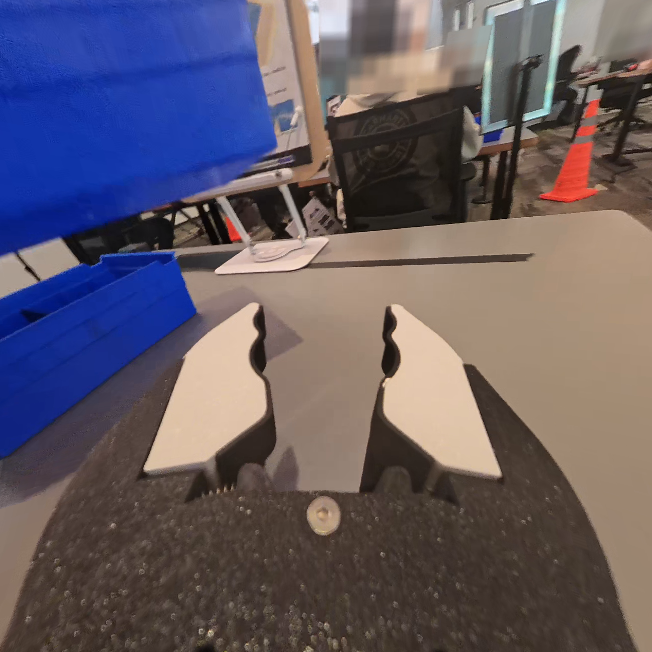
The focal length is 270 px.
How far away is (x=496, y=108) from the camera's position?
0.904m

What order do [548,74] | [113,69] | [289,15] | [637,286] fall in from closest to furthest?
[113,69] → [637,286] → [289,15] → [548,74]

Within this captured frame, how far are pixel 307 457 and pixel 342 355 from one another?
0.113m

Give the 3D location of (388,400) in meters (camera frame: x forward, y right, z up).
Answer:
(0.076, 0.018, -0.021)

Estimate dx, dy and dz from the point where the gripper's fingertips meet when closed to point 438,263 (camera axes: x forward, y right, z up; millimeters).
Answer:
(271, 171, 86)

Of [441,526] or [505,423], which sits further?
[505,423]

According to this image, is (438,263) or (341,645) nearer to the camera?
(341,645)

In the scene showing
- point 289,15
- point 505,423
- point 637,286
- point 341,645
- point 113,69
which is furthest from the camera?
point 289,15

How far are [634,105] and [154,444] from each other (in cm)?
467.4

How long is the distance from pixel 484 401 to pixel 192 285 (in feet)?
1.952

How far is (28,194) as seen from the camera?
148 millimetres

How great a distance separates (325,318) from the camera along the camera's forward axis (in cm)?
35.8

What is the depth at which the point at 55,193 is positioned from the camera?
0.504 ft

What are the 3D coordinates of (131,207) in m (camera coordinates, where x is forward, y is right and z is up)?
(0.213, -0.152, 0.092)

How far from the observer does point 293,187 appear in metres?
1.755

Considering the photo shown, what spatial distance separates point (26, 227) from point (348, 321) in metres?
0.278

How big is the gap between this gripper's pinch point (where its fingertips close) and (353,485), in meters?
0.124

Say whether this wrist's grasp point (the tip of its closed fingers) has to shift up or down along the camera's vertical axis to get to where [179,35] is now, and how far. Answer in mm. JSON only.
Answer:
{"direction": "up", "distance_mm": 159}

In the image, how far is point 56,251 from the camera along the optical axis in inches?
164.67

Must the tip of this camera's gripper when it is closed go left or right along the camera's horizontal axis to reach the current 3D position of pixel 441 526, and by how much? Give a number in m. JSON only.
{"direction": "right", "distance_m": 0.020}

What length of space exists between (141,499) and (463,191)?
1.338m

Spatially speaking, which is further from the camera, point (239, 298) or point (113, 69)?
point (239, 298)

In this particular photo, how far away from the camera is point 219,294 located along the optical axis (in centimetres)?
49.6

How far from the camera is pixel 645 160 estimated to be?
9.319 ft

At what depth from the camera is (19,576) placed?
18.2 centimetres

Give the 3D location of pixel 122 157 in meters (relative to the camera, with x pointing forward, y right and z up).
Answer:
(0.163, -0.121, 0.101)

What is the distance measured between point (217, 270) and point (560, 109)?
6.547 m
